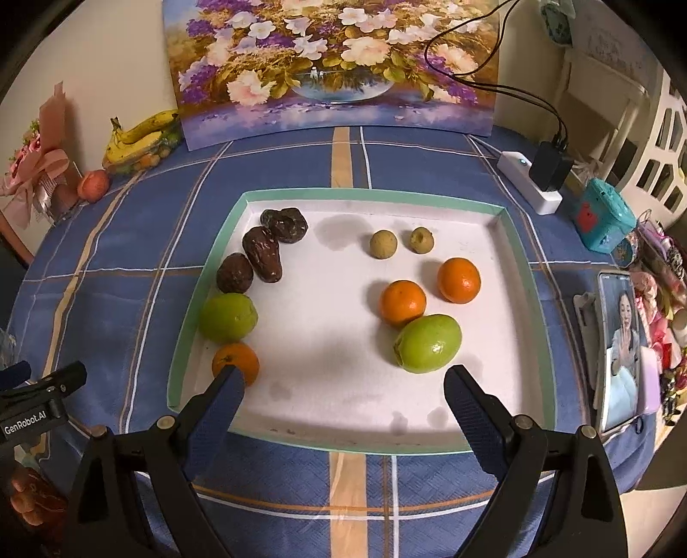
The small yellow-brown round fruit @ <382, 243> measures 24 mm across.
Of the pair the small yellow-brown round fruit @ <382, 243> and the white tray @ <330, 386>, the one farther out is the small yellow-brown round fruit.
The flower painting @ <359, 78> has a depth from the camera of 320 mm.
